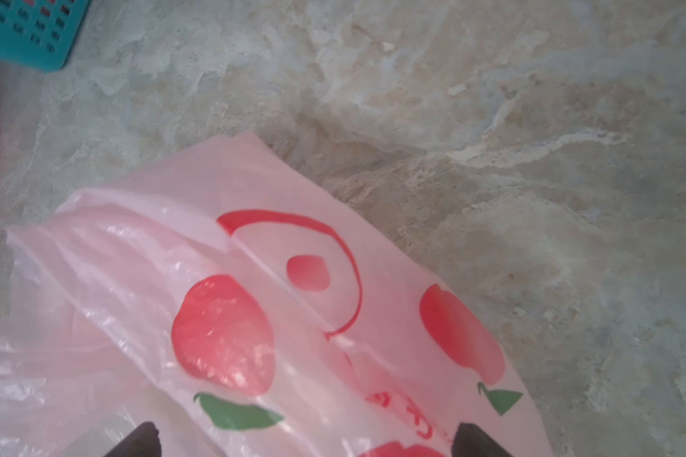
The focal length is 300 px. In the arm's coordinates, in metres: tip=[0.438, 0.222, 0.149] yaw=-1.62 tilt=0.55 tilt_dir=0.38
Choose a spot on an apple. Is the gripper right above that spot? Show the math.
Apple: at (220, 332)
Going straight down, the gripper lands at: (320, 408)
Offset right in the image ≈ -0.045 m
Offset up in the image ≈ 0.023 m
Image right, in the arm's axes = (cos(yaw), sin(yaw)) = (cos(-1.62), sin(-1.62)) = (-0.049, -0.999)
Image up, in the arm's axes = (-sin(yaw), cos(yaw)) = (0.999, -0.049)
Move = offset right · image right + offset up · image up = -0.045 · (-0.049, -0.999) + 0.023 · (0.999, -0.049) = (0.025, 0.044) m
Goal = tip + move = (0.438, 0.222) + (0.025, 0.044) = (0.463, 0.266) m
Length of the move = √(0.025² + 0.044²) = 0.051 m
Lined up (within 0.02 m)? 0.051 ≥ 0.02, so no
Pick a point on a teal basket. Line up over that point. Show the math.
Teal basket: at (9, 17)
Going straight down, the gripper lands at: (320, 408)
Offset right in the image ≈ -0.260 m
Offset up in the image ≈ 0.233 m
Image right, in the arm's axes = (cos(yaw), sin(yaw)) = (cos(-1.62), sin(-1.62)) = (-0.049, -0.999)
Image up, in the arm's axes = (-sin(yaw), cos(yaw)) = (0.999, -0.049)
Move = offset right · image right + offset up · image up = -0.260 · (-0.049, -0.999) + 0.233 · (0.999, -0.049) = (0.246, 0.248) m
Goal = tip + move = (0.438, 0.222) + (0.246, 0.248) = (0.684, 0.470) m
Length of the move = √(0.246² + 0.248²) = 0.349 m
Lined up before moving (within 0.02 m)? 0.349 ≥ 0.02, so no
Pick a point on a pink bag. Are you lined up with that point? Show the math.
Pink bag: at (211, 294)
Going straight down, the gripper lands at: (320, 408)
Offset right in the image ≈ -0.050 m
Offset up in the image ≈ 0.038 m
Image right, in the arm's axes = (cos(yaw), sin(yaw)) = (cos(-1.62), sin(-1.62)) = (-0.049, -0.999)
Image up, in the arm's axes = (-sin(yaw), cos(yaw)) = (0.999, -0.049)
Move = offset right · image right + offset up · image up = -0.050 · (-0.049, -0.999) + 0.038 · (0.999, -0.049) = (0.040, 0.048) m
Goal = tip + move = (0.438, 0.222) + (0.040, 0.048) = (0.478, 0.270) m
Length of the move = √(0.040² + 0.048²) = 0.062 m
Lined up (within 0.02 m)? 0.062 ≥ 0.02, so no
